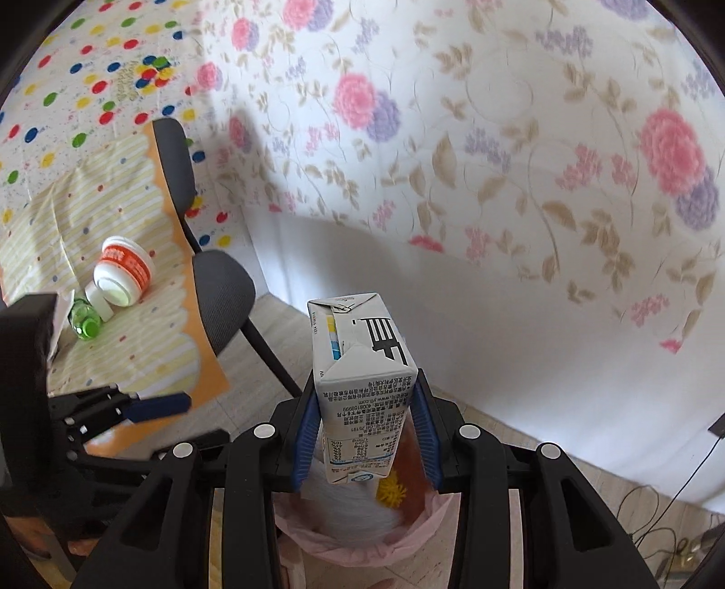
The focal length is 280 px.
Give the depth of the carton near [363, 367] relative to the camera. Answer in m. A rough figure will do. The depth is 0.11 m.
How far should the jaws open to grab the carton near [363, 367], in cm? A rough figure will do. Close to 4 cm.
